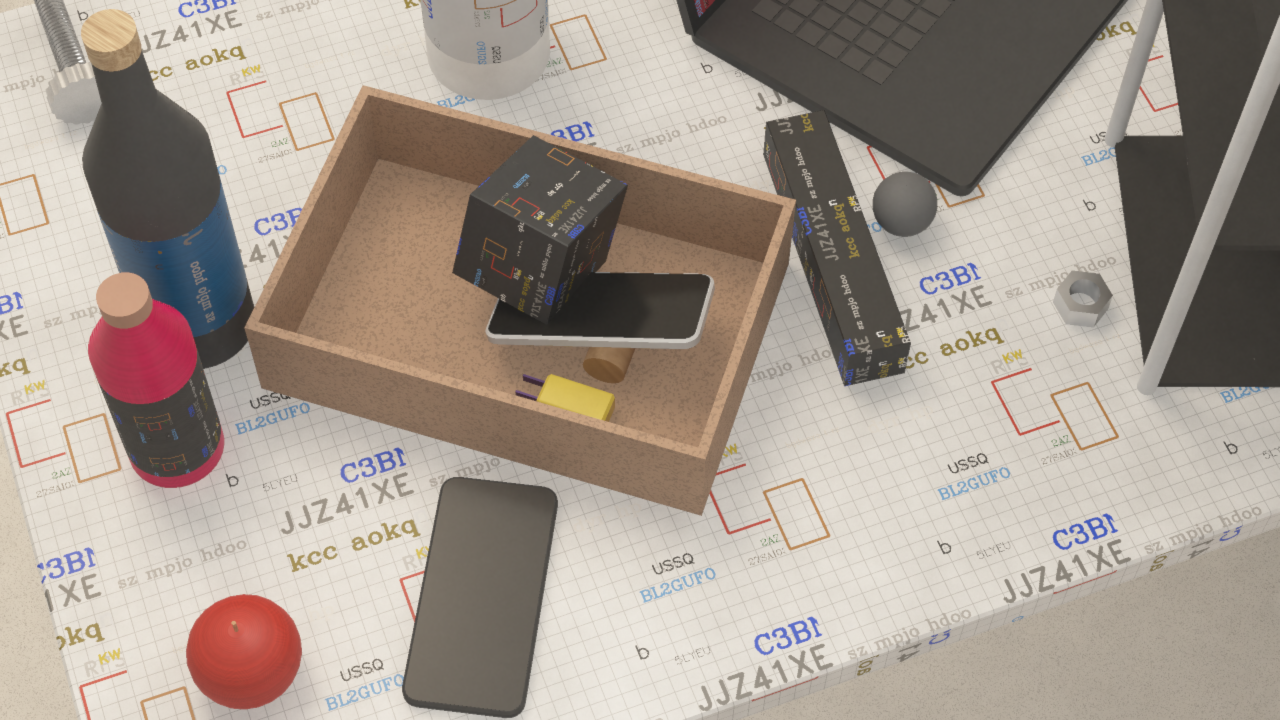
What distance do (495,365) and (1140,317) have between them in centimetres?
42.8

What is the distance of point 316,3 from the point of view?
5.345 feet

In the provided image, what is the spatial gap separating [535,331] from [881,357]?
223mm

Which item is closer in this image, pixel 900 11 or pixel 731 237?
pixel 731 237

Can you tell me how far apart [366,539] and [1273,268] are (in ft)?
2.066

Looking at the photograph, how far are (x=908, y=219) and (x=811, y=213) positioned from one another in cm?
6.6

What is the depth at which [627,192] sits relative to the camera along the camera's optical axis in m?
1.493

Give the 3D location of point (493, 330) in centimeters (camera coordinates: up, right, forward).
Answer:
(1.9, -9.4, 144.6)

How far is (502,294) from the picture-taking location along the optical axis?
144.5 cm

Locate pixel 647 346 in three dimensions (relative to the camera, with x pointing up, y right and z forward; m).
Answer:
(0.009, 0.005, 1.419)

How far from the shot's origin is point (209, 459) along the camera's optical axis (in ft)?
4.661

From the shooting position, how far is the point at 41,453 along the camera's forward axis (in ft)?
4.718

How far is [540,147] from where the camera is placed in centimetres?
145.9

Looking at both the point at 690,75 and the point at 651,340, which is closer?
the point at 651,340

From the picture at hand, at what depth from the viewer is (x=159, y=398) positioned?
1.333 metres

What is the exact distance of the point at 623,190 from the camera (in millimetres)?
1449

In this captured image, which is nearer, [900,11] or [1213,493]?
[1213,493]
